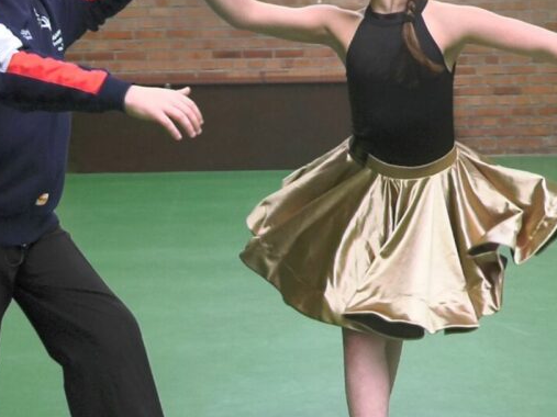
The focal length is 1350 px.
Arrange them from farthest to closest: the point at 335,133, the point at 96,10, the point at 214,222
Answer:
1. the point at 335,133
2. the point at 214,222
3. the point at 96,10

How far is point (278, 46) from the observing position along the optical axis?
32.5 ft

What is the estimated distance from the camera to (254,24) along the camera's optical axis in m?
3.09

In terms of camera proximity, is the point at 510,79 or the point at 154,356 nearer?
the point at 154,356

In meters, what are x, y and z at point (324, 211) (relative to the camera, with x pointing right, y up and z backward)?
(0.11, -0.01, -3.11)

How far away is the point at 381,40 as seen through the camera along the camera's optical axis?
3004mm

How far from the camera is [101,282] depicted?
9.40 ft

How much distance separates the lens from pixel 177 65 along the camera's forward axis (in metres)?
9.93

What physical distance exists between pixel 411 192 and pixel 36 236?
0.85m

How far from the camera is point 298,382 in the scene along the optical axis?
4.25m

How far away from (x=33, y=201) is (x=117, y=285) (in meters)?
2.99

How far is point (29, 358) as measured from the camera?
15.1 ft

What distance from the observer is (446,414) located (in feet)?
12.8

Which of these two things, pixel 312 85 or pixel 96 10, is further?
pixel 312 85

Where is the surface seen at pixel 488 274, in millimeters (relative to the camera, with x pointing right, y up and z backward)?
(466, -148, -3009)

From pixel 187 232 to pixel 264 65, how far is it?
3090 mm

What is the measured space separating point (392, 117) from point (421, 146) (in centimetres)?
9

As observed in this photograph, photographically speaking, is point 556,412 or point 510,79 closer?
point 556,412

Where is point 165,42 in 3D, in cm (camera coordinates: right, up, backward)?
(-83, 122, -991)

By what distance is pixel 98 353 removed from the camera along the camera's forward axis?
2768mm

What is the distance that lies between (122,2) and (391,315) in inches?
36.7

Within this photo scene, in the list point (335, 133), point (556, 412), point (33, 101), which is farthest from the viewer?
point (335, 133)

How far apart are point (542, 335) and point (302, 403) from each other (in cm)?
115
